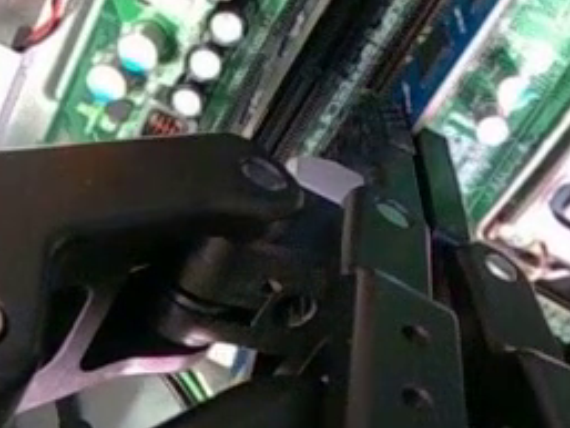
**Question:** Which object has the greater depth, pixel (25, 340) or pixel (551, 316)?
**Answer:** pixel (551, 316)

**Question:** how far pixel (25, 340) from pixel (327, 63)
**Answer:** 10.9 cm

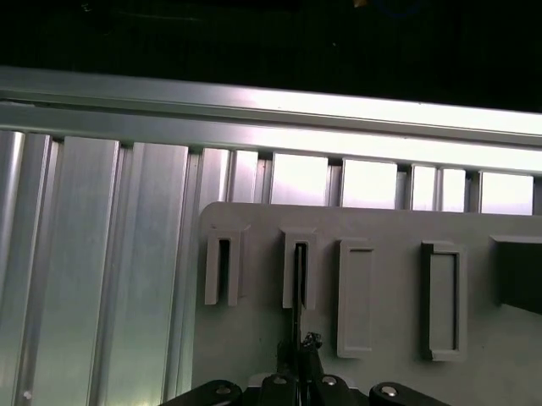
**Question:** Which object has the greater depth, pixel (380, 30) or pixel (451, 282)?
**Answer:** pixel (380, 30)

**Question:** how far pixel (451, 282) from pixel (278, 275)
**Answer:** 8.9 cm

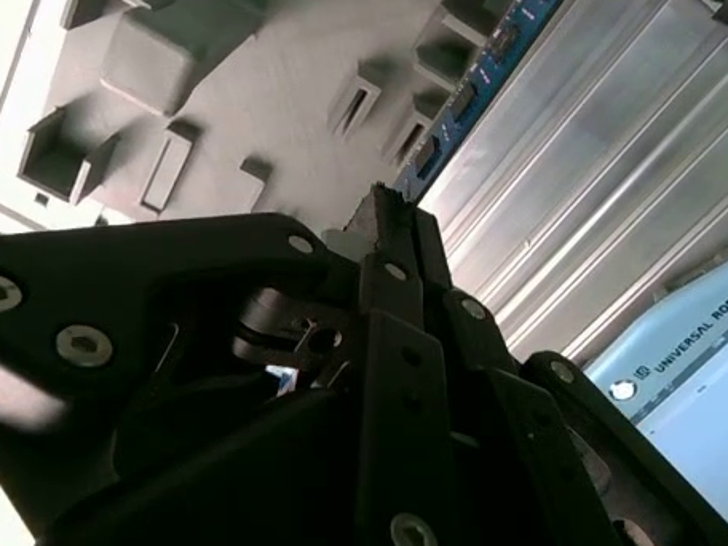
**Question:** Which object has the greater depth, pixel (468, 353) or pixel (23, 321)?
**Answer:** pixel (468, 353)

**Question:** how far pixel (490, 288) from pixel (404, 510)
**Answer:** 36.3 cm

